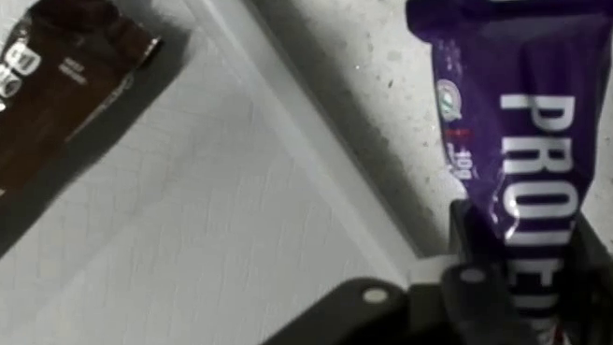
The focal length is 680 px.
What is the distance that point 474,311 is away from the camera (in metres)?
0.108

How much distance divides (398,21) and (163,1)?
72mm

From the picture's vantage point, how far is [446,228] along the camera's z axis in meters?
0.229

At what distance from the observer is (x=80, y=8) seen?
20.0cm

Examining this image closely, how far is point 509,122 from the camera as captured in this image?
12.9 cm

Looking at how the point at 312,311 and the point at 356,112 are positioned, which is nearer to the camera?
the point at 312,311

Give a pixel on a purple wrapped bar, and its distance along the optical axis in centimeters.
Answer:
(534, 67), 12.6 centimeters

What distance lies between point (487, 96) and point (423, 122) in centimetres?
8.8

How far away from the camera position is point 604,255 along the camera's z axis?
12.9 centimetres

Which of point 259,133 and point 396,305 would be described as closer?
point 396,305

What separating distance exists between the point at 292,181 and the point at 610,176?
105 mm

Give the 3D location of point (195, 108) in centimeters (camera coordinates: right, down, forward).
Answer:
(-3.5, -2.0, 22.5)

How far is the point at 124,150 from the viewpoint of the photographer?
23.4 centimetres

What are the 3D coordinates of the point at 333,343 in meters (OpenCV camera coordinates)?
(0.004, 0.027, 0.106)

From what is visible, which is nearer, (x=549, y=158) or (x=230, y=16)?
(x=549, y=158)

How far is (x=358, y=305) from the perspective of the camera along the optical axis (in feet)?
0.385

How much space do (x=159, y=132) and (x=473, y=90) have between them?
12.8 cm

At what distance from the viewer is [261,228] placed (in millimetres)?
237
